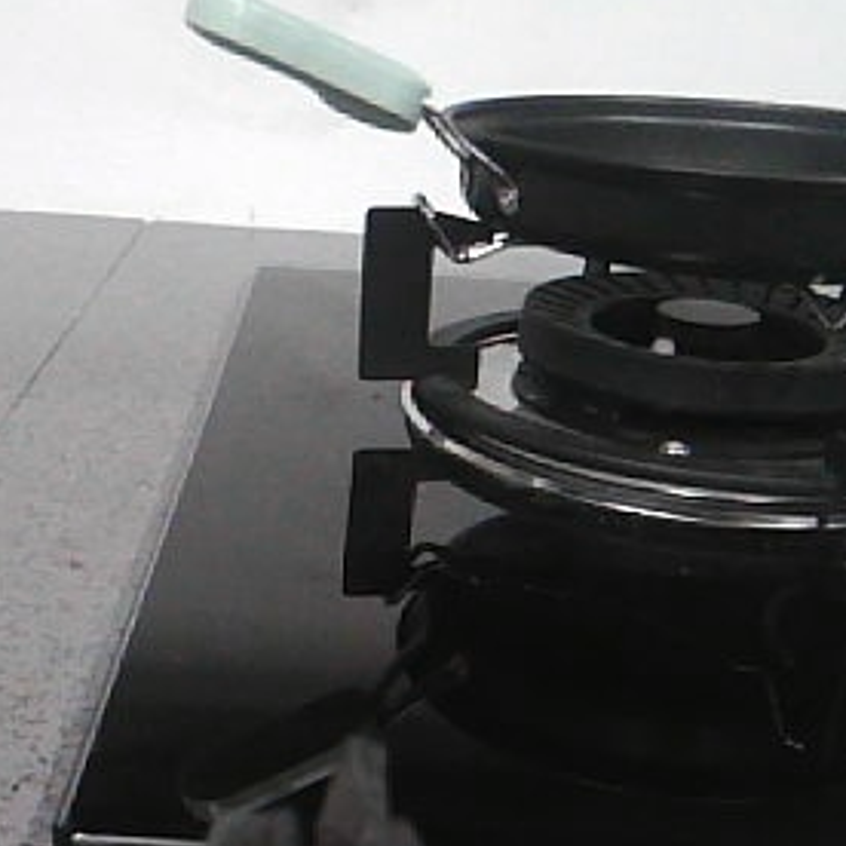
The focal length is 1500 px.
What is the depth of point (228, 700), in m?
0.295
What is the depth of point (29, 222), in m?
0.699
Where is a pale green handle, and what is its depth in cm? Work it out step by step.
Pixel: (360, 81)
Edge pixels: (189, 4), (421, 109)
Span in the image = √((421 − 189)² + (109 − 4)²) = 255 px
Physical span ≈ 6.1 cm
Depth = focal length × physical span ÷ span in the image = 1500 × 6.1 ÷ 255 = 35.9 cm
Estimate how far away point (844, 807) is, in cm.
27.0
